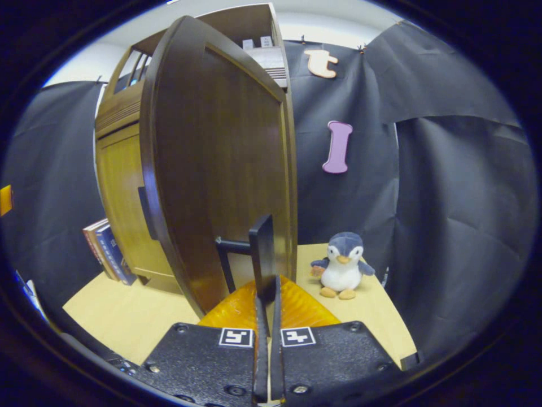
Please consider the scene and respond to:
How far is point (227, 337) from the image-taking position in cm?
5.5

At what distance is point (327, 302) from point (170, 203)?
52.2 cm

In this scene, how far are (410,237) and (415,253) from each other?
0.332ft

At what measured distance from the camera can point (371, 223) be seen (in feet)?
3.02

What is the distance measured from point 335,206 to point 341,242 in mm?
516

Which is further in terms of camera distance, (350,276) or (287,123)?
(350,276)

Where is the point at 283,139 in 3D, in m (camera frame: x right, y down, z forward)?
(0.023, -0.131, 0.305)

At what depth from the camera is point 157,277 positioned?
0.44 m

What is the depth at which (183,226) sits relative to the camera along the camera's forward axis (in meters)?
0.11

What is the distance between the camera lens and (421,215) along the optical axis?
2.047 ft

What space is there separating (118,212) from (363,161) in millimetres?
1090

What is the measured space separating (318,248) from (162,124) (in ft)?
2.53

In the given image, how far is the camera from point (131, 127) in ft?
1.02

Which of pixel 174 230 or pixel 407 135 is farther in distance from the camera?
pixel 407 135

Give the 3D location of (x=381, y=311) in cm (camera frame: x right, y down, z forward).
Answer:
(31.4, 33.8, 34.6)

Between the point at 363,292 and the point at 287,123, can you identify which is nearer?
the point at 287,123

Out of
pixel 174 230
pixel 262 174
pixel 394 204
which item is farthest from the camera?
pixel 394 204

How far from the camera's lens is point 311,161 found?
33.58 inches

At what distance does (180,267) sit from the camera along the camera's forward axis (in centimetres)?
10.2

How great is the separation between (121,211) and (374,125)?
1.21m

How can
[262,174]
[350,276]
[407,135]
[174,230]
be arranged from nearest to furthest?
1. [174,230]
2. [262,174]
3. [350,276]
4. [407,135]

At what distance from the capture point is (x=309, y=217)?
926mm

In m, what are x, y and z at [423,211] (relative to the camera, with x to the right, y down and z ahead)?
(0.703, 0.033, 0.611)
